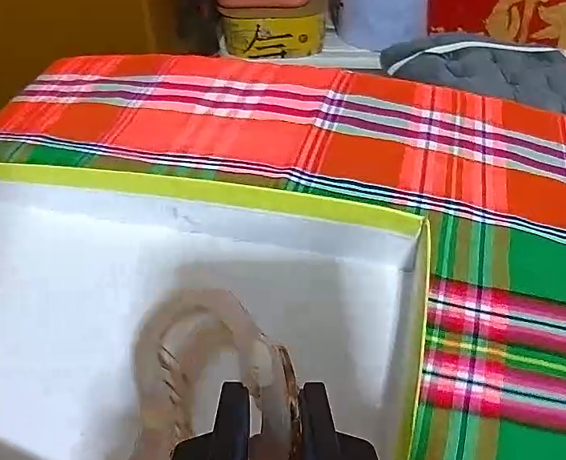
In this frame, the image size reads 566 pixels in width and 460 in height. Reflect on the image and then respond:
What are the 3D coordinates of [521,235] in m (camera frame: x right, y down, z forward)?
(0.126, 0.001, 0.240)

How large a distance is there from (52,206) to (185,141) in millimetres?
93

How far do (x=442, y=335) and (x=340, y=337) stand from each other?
0.148 feet

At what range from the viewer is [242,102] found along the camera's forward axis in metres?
0.329

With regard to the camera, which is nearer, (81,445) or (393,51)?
(81,445)

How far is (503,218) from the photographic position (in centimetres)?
24.9

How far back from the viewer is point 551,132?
0.302 m

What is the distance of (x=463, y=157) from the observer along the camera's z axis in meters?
0.283

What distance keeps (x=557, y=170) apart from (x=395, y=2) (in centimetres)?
72.9

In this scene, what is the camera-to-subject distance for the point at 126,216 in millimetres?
248

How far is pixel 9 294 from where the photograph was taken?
0.223m

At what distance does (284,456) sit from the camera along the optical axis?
0.358 feet

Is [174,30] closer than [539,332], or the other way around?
[539,332]

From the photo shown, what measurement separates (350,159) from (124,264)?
140mm

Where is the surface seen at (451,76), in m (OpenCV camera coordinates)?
(0.278, -0.257, 0.755)

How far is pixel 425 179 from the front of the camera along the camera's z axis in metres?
0.270

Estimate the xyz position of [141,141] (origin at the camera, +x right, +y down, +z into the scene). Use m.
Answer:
(-0.091, -0.059, 0.308)

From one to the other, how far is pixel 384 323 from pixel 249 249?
73 mm

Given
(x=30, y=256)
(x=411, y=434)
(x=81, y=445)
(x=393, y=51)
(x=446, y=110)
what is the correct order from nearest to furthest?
(x=411, y=434), (x=81, y=445), (x=30, y=256), (x=446, y=110), (x=393, y=51)

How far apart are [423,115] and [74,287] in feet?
0.780

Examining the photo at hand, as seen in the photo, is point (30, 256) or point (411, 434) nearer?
point (411, 434)

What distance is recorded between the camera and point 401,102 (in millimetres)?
322

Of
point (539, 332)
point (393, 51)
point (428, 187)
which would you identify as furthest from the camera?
point (393, 51)
